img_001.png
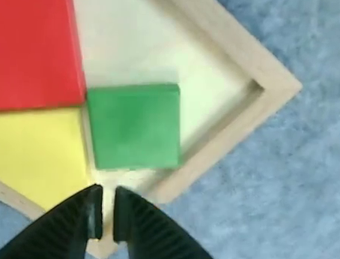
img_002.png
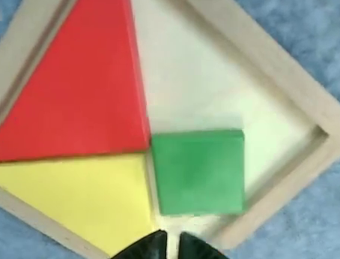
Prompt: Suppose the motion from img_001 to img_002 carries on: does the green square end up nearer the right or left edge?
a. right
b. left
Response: a

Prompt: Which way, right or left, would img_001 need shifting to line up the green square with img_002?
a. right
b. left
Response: a

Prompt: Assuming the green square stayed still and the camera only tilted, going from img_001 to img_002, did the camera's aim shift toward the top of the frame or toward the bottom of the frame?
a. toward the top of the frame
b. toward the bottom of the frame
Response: a

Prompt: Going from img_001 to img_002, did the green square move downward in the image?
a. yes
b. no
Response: a

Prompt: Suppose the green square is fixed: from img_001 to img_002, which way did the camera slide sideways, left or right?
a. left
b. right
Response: a

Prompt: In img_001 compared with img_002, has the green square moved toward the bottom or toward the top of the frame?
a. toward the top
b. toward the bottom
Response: a

